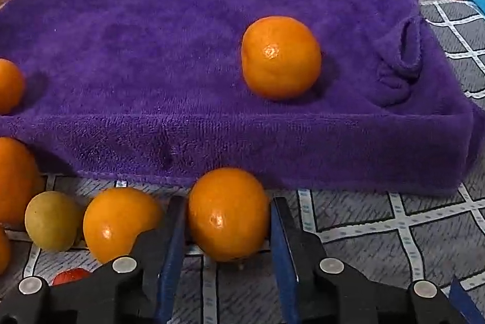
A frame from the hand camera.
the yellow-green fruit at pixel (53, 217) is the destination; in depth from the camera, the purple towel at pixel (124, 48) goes closer
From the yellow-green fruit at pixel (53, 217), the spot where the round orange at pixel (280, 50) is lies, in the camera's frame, 3.8 inches to the right, 2.9 inches up and 1.2 inches forward.
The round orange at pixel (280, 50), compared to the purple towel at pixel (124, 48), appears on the right side in the image.
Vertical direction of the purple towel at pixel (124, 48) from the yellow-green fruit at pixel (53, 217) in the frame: up
